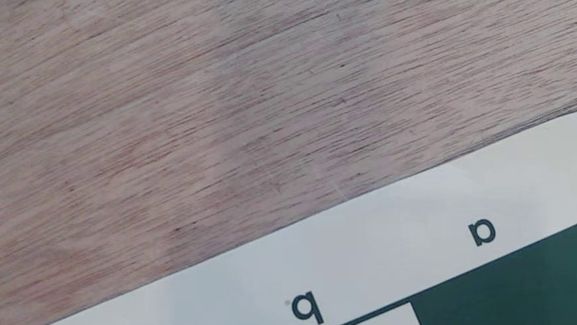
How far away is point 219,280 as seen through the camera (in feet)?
0.53

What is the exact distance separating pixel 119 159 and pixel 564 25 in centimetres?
10.2

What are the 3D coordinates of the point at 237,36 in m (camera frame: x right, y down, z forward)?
(-0.011, -0.028, 0.181)

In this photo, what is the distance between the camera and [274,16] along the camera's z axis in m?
0.18

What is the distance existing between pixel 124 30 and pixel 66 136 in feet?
0.09

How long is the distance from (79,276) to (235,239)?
0.04 m

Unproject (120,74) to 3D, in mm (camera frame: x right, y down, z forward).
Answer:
(-38, -20, 181)

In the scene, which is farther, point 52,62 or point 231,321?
point 52,62

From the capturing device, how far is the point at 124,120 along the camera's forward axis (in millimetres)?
177

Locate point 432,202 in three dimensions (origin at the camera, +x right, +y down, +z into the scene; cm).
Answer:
(2.8, 0.8, 16.0)

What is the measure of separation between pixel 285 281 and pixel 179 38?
2.42 inches

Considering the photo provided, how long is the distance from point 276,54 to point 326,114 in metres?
0.02

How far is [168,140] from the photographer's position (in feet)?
0.57

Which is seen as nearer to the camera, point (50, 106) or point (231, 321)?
point (231, 321)

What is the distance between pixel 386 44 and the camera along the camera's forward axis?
0.17 meters

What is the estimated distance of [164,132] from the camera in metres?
0.17

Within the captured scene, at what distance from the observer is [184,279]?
0.16 m

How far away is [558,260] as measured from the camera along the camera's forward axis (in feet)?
0.50

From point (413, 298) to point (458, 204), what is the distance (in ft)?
0.07

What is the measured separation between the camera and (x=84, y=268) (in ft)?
0.55
